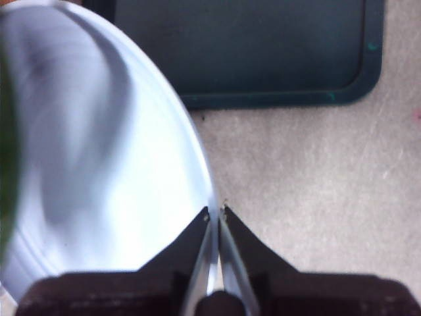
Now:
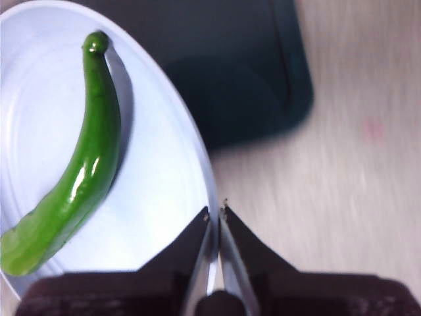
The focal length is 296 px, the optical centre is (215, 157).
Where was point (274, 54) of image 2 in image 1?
[353, 31]
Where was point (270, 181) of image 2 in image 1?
[316, 141]
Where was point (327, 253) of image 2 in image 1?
[349, 214]
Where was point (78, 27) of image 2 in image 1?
out of view
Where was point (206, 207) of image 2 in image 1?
on the gripper
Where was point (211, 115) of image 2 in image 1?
[279, 71]
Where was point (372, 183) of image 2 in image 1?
[407, 160]
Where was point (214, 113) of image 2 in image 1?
[282, 70]
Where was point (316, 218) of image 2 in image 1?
[348, 181]
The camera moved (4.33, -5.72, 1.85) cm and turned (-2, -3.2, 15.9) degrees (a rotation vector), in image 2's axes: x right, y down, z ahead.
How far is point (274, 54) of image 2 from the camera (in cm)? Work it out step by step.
In image 1: (353, 31)
Lens distortion: small
Corrected for the turn = (353, 31) rotated by (2, 3.2, -15.9) degrees = (333, -22)
Shift in y = -22 - 54 = -76 px
Pixels from centre = -22 - 157 = -179 px
Depth = (focal length · move down - pixels from centre · move ahead) / shift = (296 · (-5.72) - (-179) · 1.85) / (-76) = (-1693.12 - (-331.15)) / (-76) = -1361.97 / (-76) = 17.9 cm
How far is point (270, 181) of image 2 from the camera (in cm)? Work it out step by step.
In image 1: (316, 141)
Lens distortion: small
Corrected for the turn = (316, 141) rotated by (2, 3.2, -15.9) degrees = (325, 100)
Shift in y = 100 - 181 = -81 px
Pixels from centre = 100 - 157 = -57 px
Depth = (focal length · move down - pixels from centre · move ahead) / shift = (296 · (-5.72) - (-57) · 1.85) / (-81) = (-1693.12 - (-105.45)) / (-81) = -1587.67 / (-81) = 19.6 cm
